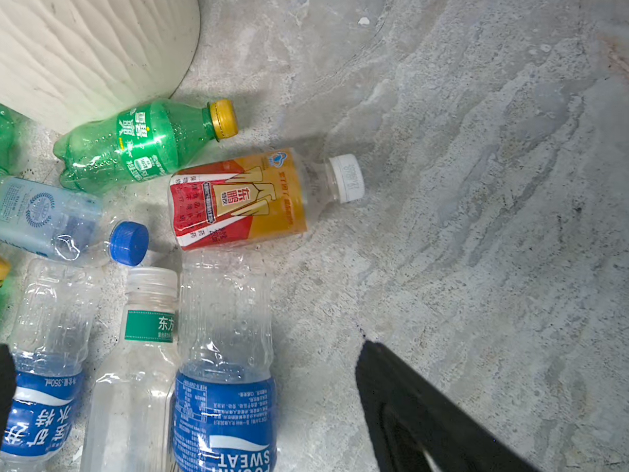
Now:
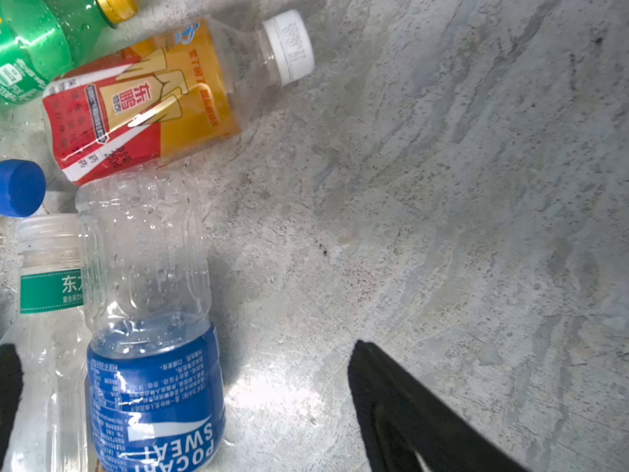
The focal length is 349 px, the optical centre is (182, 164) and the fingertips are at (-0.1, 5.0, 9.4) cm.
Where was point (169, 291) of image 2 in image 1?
[248, 338]
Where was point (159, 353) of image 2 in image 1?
[237, 383]
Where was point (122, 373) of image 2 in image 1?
[209, 393]
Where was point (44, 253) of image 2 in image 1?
[146, 296]
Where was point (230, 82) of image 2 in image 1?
[305, 196]
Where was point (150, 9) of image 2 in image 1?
[241, 130]
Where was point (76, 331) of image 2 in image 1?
[166, 361]
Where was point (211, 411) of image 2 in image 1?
[269, 441]
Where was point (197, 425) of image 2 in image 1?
[260, 448]
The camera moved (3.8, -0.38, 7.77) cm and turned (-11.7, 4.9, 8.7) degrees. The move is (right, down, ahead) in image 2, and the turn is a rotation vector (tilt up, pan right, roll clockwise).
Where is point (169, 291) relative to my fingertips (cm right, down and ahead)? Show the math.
Match in image 1: (248, 338)
Lens distortion: small
With the camera's turn undone = (248, 338) rotated by (11.7, -4.9, -8.7) degrees = (232, 246)
Shift in x = 232 - 169 = 63 px
Pixels from centre = 232 - 182 = 50 px
Depth = (focal length · move right - pixels from centre · move ahead) / shift = (349 · 3.8 - 50 · 7.77) / 63 = (1326.2 - 388.5) / 63 = 937.7 / 63 = 14.9 cm
Right of the camera ≈ -0.6 cm
Down from the camera ≈ 5.1 cm
Offset = (right, down, depth) - fingertips = (-0.6, 5.1, 14.9) - (-0.1, 5.0, 9.4) = (-0.5, 0.1, 5.5) cm
Between the fingers? no
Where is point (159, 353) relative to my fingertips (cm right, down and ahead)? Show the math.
Match in image 1: (237, 383)
Lens distortion: small
With the camera's turn undone = (237, 383) rotated by (11.7, -4.9, -8.7) degrees = (227, 285)
Shift in x = 227 - 159 = 68 px
Pixels from centre = 227 - 182 = 45 px
Depth = (focal length · move right - pixels from centre · move ahead) / shift = (349 · 3.8 - 45 · 7.77) / 68 = (1326.2 - 349.65) / 68 = 976.55 / 68 = 14.4 cm
Right of the camera ≈ -1.0 cm
Down from the camera ≈ 7.3 cm
Offset = (right, down, depth) - fingertips = (-1.0, 7.3, 14.4) - (-0.1, 5.0, 9.4) = (-0.9, 2.3, 5.0) cm
Between the fingers? no
